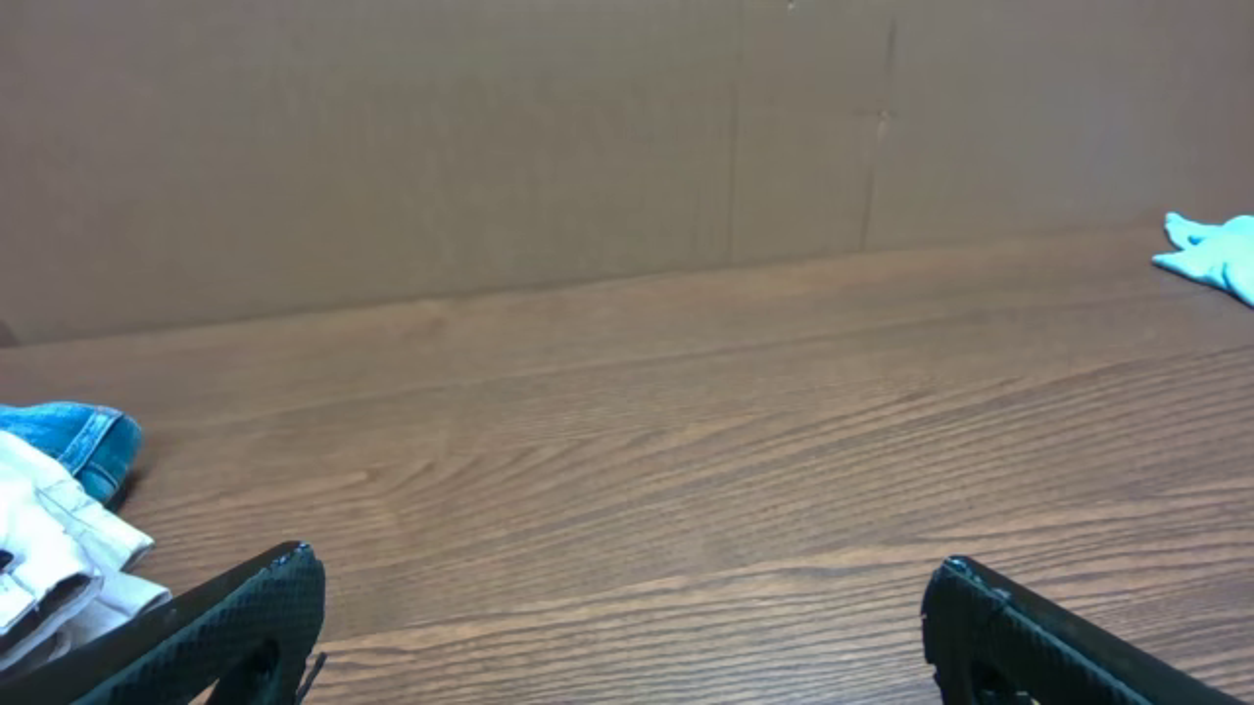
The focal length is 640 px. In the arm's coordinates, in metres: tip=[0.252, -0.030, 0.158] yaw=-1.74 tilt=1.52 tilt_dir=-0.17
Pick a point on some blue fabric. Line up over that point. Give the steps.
Blue fabric: pixel (85, 433)
Where the gripper would land: below the image
Gap right in the image ~ -0.306 m
Gap up in the image ~ 0.216 m
Image right, in the arm's axes = (cos(yaw), sin(yaw)) = (cos(-1.74), sin(-1.74)) = (-0.168, -0.986)
Image up, in the arm's axes = (-sin(yaw), cos(yaw)) = (0.986, -0.168)
Move = gap right * image right + gap up * image up = -0.306 * (-0.168, -0.986) + 0.216 * (0.986, -0.168) = (0.264, 0.265) m
Target = tip + move = (0.252, -0.030) + (0.264, 0.265) = (0.516, 0.235) m
Distance to move = sqrt(0.264**2 + 0.265**2) = 0.374 m
Lined up before moving (within 0.02 m)? 0.374 >= 0.02, so no
